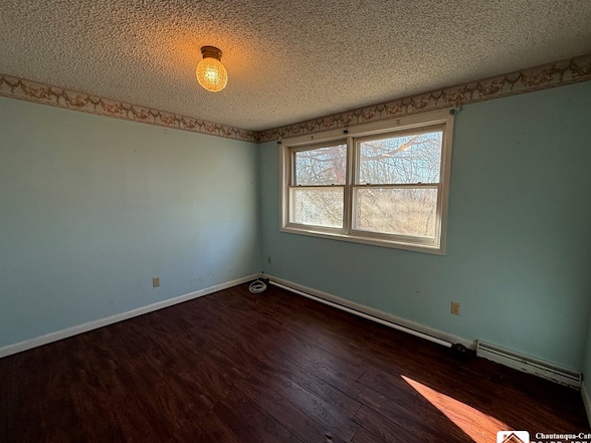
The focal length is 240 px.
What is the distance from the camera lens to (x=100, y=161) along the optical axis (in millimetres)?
2549

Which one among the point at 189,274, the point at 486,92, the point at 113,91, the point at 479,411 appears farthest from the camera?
the point at 189,274

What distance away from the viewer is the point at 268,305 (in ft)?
10.2

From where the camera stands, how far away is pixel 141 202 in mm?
2851

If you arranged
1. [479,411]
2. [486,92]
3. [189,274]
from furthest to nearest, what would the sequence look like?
1. [189,274]
2. [486,92]
3. [479,411]

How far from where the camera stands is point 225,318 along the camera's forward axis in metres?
2.77

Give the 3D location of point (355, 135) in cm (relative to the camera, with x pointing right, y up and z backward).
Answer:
(70, 100, -281)

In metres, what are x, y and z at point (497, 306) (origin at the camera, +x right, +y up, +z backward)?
(1.70, -0.72, -1.99)

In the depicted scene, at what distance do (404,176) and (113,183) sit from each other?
3073 millimetres

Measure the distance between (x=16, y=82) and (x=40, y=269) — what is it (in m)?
1.60

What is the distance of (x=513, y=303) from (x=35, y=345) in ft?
13.7

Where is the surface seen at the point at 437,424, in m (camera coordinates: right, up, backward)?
(0.87, -1.24, -1.45)

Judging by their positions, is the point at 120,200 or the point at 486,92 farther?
the point at 120,200

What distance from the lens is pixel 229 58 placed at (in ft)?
5.63

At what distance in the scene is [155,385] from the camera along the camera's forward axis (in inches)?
71.7

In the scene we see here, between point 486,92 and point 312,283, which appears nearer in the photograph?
point 486,92

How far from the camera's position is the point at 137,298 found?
2876 mm

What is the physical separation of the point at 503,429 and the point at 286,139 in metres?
3.47

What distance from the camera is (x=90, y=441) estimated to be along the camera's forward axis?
1.41 m

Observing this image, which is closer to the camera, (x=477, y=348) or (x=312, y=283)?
(x=477, y=348)

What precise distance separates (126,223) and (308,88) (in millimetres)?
2395

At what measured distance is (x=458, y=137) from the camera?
210 centimetres

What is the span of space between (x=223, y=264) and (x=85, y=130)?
7.14ft
